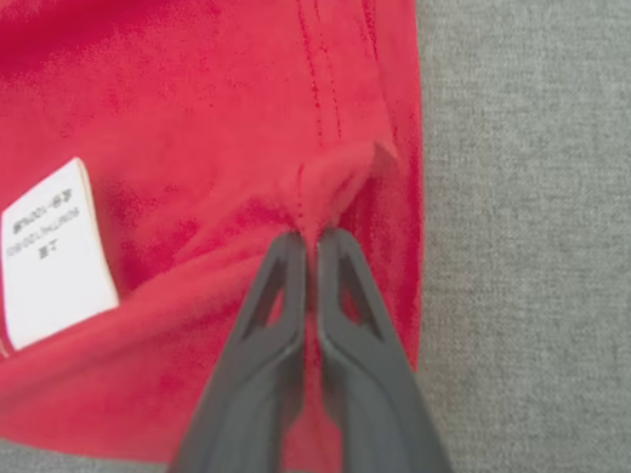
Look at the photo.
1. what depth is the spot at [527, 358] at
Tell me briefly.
The distance between the lens and the spot at [527, 358] is 13.1 cm.
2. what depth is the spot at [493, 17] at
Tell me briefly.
The distance between the lens and the spot at [493, 17] is 16.1 cm.
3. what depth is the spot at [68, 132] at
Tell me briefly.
The distance between the lens and the spot at [68, 132] is 15.4 cm.
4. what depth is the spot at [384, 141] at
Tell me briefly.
The distance between the lens and the spot at [384, 141] is 14.5 cm.
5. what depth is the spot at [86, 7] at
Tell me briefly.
The distance between the lens and the spot at [86, 7] is 15.3 cm.
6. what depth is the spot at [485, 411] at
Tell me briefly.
The distance between the lens and the spot at [485, 411] is 12.8 cm.
